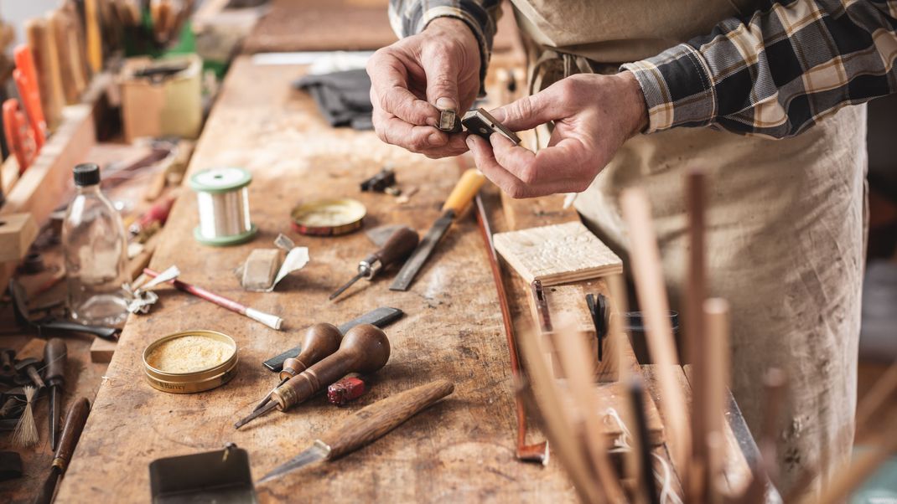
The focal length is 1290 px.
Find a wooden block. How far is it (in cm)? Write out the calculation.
Pixel: (557, 254)
Opposite edges: (495, 247), (622, 261)
Apparent span = sqrt((622 - 495)^2 + (261 - 247)^2) = 128 px
Actual span: about 11.0 cm
Depth = focal length * actual span / apparent span = 1290 * 11.0 / 128 = 110.9 cm
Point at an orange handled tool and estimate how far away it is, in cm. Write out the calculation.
Pixel: (29, 92)
Opposite edges: (20, 44), (41, 146)
Apparent span = sqrt((41 - 20)^2 + (146 - 44)^2) = 104 px
Actual span: about 12.4 cm
Depth = focal length * actual span / apparent span = 1290 * 12.4 / 104 = 153.8 cm
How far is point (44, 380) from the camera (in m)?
1.083
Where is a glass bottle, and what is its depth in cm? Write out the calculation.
Pixel: (94, 254)
Opposite edges: (85, 165), (101, 324)
Apparent span = sqrt((101 - 85)^2 + (324 - 165)^2) = 160 px
Actual span: about 15.3 cm
Depth = focal length * actual span / apparent span = 1290 * 15.3 / 160 = 123.4 cm
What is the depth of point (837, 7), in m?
1.042
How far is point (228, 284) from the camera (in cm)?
114.7
